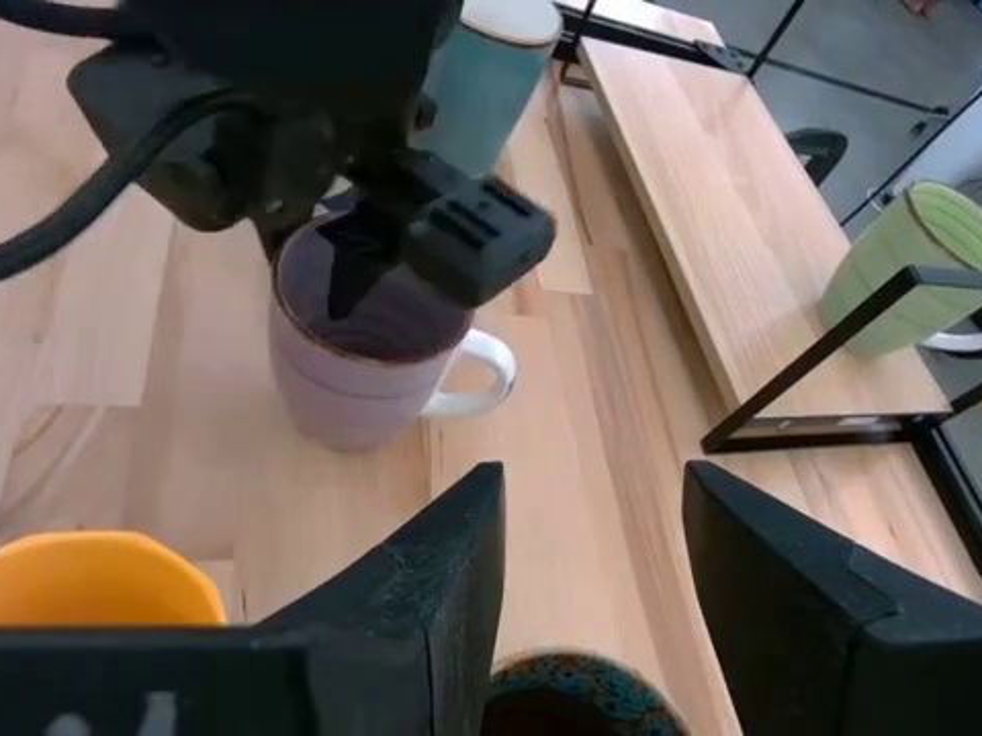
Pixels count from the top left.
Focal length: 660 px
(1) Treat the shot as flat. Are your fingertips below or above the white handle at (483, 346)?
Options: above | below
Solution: below
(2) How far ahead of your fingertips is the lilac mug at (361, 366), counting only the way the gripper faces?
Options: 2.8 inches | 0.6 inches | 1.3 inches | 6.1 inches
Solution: 6.1 inches
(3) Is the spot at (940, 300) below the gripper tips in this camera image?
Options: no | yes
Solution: no
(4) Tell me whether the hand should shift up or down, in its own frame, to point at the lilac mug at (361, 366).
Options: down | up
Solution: down
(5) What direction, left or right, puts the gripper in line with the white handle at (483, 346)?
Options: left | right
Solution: left
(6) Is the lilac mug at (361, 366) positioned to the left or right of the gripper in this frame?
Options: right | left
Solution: left
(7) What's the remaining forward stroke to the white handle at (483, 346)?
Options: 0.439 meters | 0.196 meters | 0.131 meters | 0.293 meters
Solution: 0.196 meters
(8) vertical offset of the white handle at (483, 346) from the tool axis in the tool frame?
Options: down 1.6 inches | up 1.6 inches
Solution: down 1.6 inches
